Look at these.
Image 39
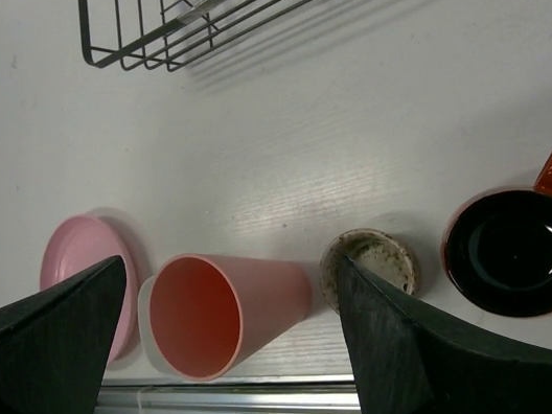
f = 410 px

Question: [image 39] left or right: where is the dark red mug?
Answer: right

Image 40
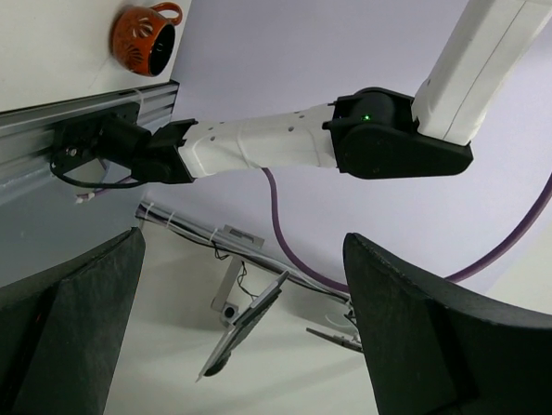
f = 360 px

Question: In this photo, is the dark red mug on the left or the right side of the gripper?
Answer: left

